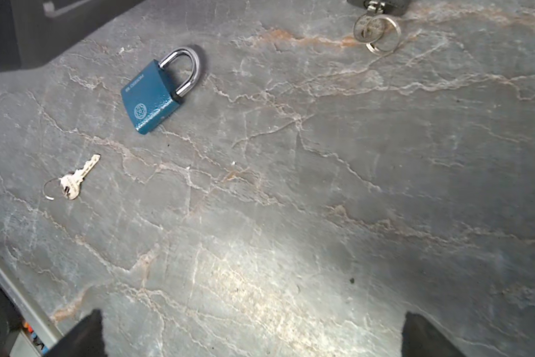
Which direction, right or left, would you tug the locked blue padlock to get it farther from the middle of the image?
left
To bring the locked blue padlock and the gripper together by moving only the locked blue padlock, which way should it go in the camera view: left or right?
right
